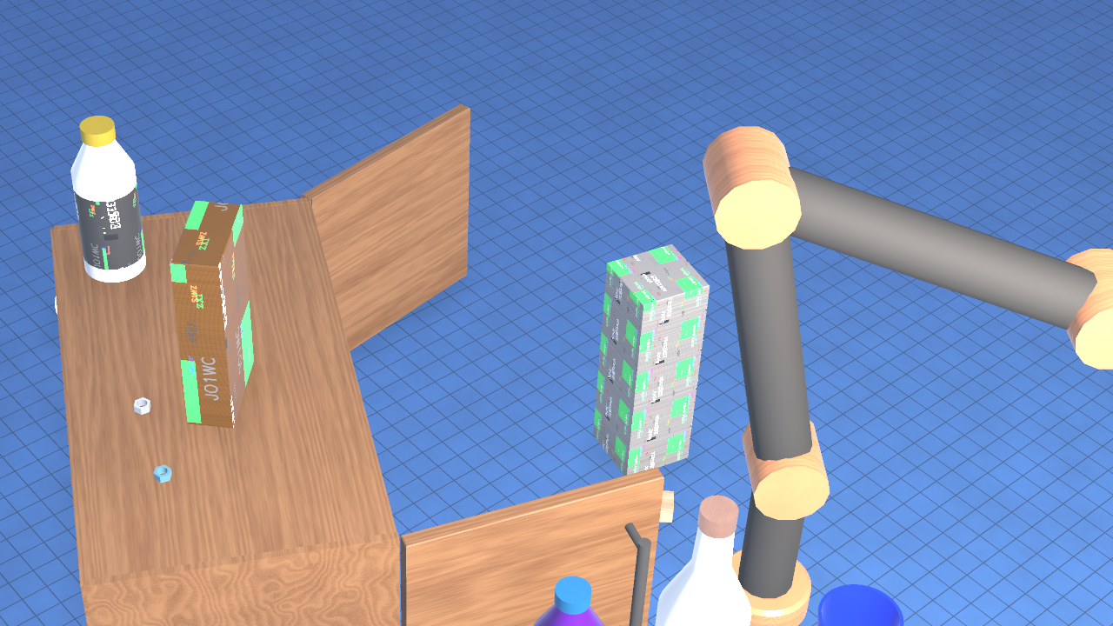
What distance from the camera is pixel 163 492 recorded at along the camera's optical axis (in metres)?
1.517

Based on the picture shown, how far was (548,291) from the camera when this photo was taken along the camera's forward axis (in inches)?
82.79

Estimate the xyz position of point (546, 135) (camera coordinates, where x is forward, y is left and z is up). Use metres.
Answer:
(2.342, 0.013, 0.224)

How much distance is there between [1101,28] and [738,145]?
1359 millimetres

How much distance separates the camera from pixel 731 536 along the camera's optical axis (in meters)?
1.439

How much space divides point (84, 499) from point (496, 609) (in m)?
0.353

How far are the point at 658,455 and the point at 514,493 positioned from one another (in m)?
0.152

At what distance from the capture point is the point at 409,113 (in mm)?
2365

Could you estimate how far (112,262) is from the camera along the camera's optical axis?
5.592 feet

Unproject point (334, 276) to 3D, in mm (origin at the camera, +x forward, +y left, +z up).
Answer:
(1920, 229, 38)

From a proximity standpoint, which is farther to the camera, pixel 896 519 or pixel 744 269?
pixel 896 519

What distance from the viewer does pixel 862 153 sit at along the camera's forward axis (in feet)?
7.690

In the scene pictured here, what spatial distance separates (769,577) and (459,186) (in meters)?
0.581

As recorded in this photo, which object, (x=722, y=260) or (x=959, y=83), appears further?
(x=959, y=83)

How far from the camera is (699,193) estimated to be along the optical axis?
226.2 cm

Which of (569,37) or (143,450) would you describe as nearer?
(143,450)

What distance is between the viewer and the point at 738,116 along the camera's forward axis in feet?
7.861
